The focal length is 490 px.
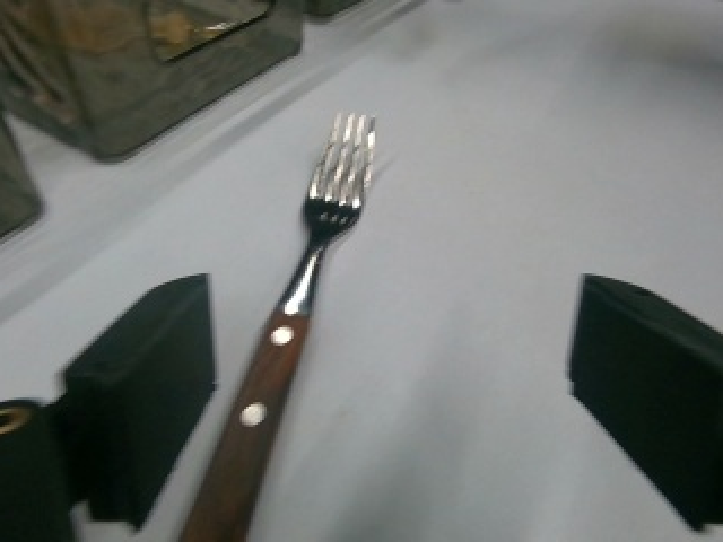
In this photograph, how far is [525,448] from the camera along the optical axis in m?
0.149

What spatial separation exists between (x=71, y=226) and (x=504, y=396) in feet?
0.556

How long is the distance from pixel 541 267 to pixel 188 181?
0.498 ft

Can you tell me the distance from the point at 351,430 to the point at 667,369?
96mm

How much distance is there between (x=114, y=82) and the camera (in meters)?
0.190

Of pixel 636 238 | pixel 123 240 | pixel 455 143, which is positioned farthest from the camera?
pixel 455 143

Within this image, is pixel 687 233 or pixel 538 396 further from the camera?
pixel 687 233

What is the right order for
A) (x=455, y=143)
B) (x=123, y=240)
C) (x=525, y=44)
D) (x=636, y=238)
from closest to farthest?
1. (x=123, y=240)
2. (x=636, y=238)
3. (x=455, y=143)
4. (x=525, y=44)

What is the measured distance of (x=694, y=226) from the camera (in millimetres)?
229

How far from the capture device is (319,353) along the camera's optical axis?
0.530ft

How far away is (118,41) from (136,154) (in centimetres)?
4.9

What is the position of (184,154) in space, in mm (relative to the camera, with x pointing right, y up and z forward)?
(-81, 53, 220)

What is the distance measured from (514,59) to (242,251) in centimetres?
23.8

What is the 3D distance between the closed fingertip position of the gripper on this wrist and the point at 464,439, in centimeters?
6.0

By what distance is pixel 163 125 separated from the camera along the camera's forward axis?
0.222 metres

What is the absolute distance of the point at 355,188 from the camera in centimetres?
21.5

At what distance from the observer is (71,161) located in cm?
20.9

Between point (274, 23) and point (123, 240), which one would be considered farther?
point (274, 23)

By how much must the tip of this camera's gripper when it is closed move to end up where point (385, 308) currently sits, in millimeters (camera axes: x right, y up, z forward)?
(2, -6, 63)

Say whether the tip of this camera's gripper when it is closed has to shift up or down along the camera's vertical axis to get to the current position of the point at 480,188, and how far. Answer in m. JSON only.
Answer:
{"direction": "up", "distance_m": 0.046}

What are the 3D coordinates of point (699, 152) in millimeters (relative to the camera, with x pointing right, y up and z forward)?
(185, 65, 272)

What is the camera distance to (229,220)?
19.6 cm

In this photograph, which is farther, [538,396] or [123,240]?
[123,240]

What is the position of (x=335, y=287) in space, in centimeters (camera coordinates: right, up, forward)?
(-1.0, -0.6, 18.0)

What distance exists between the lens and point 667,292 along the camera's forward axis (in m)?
0.199

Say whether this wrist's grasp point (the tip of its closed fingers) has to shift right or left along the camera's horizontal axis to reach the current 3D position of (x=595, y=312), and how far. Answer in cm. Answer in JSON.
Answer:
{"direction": "right", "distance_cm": 3.2}

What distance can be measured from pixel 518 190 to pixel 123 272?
173 millimetres
